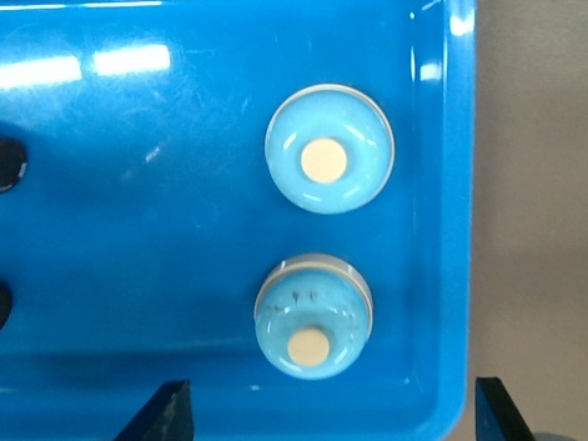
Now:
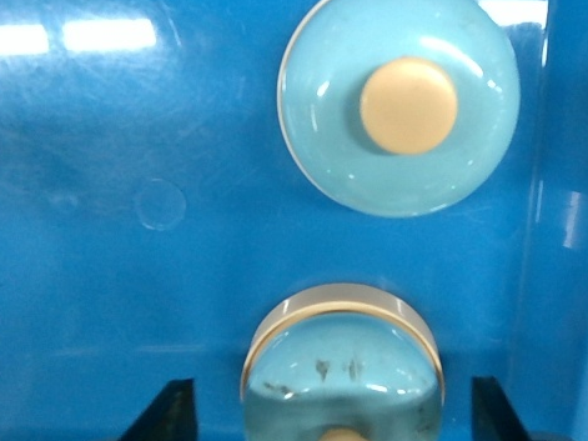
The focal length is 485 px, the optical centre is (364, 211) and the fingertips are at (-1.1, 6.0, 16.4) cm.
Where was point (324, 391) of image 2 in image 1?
[297, 308]
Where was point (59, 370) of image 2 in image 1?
[150, 312]
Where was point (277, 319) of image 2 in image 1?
[274, 274]
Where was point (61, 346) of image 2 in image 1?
[150, 298]
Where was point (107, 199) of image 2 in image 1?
[175, 211]
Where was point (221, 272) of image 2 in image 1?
[241, 249]
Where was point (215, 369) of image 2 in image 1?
[240, 307]
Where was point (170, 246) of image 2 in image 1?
[211, 236]
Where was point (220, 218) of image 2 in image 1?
[239, 218]
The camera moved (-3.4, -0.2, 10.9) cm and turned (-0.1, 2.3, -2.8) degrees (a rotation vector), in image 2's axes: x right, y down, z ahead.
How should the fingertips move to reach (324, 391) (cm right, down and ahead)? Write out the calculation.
Same point in image 1: (297, 308)
Lens distortion: small
Corrected for the turn = (297, 308) rotated by (0.1, -2.3, 2.8) degrees = (272, 304)
Disparity in y = 304 - 391 = -87 px
Pixels from centre = 304 - 211 = 93 px
Depth = (focal length * move down - pixels from centre * move ahead) / disparity = (485 * (-0.2) - 93 * 10.9) / (-87) = (-97 - 1013.7) / (-87) = -1110.7 / (-87) = 12.8 cm
Right of the camera = (x - centre x) * depth / focal length = (324 - 364) * 12.8 / 485 = -1.1 cm
Down from the camera = (y - centre y) * depth / focal length = (391 - 211) * 12.8 / 485 = 4.8 cm
Offset = (right, down, depth) - fingertips = (-1.1, 4.8, 12.8) - (-1.1, 6.0, 16.4) = (0.0, -1.2, -3.6) cm
Would the fingertips close on that exact spot? maybe
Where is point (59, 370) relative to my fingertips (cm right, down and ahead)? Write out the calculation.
Same point in image 1: (150, 312)
Lens distortion: small
Corrected for the turn = (150, 312) rotated by (0.1, -2.3, 2.8) degrees = (122, 302)
Disparity in y = 302 - 370 = -68 px
Pixels from centre = 302 - 211 = 91 px
Depth = (focal length * move down - pixels from centre * move ahead) / disparity = (485 * (-0.2) - 91 * 10.9) / (-68) = (-97 - 991.9) / (-68) = -1088.9 / (-68) = 16.0 cm
Right of the camera = (x - centre x) * depth / focal length = (59 - 364) * 16.0 / 485 = -10.1 cm
Down from the camera = (y - centre y) * depth / focal length = (370 - 211) * 16.0 / 485 = 5.2 cm
Offset = (right, down, depth) - fingertips = (-10.1, 5.2, 16.0) - (-1.1, 6.0, 16.4) = (-9.0, -0.8, -0.4) cm
Would the fingertips close on that exact spot? no
